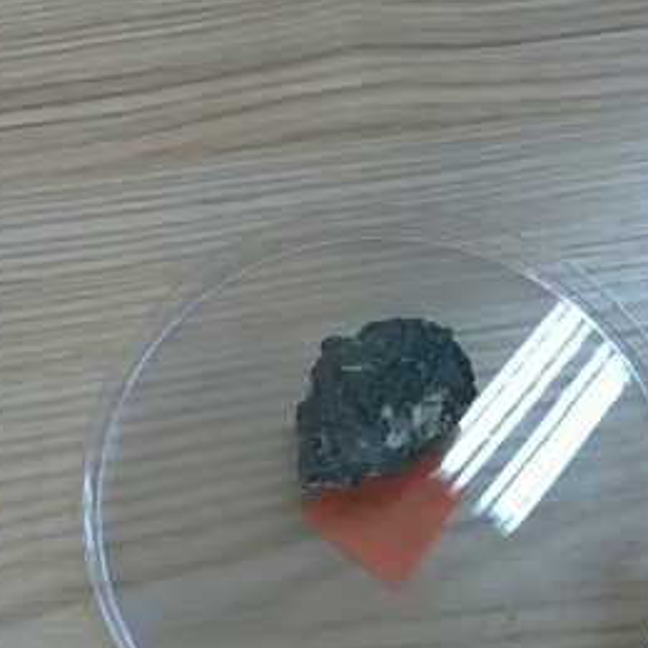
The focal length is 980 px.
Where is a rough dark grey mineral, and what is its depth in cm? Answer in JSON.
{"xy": [390, 387], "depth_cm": 15.3}
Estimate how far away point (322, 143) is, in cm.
18.4
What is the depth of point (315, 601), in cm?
15.3
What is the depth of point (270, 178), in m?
0.181
